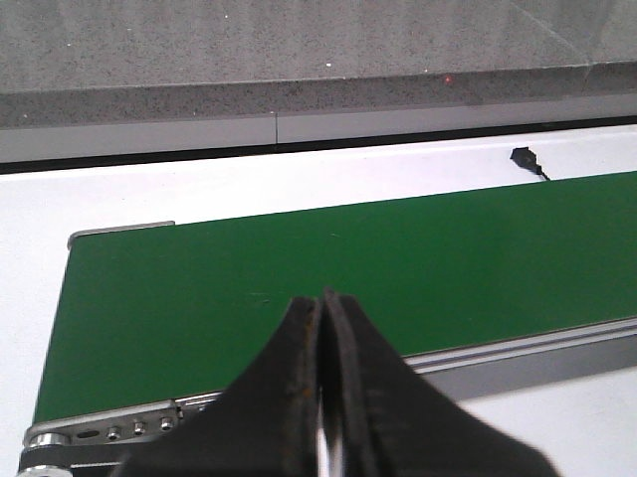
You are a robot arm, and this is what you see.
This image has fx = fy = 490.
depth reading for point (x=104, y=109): 20.3 inches
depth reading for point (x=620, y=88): 24.2 inches
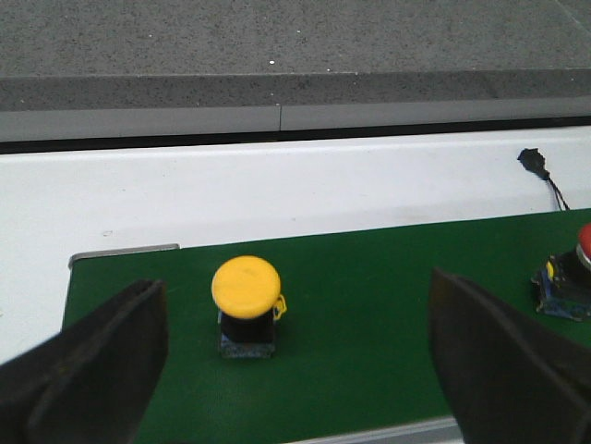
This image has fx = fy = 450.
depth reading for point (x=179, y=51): 18.3 inches
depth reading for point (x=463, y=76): 19.0 inches
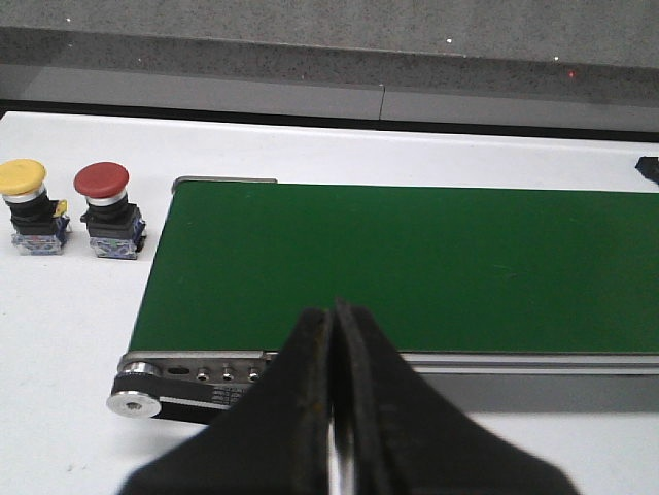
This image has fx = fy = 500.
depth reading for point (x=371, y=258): 13.7 inches
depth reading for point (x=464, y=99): 22.2 inches
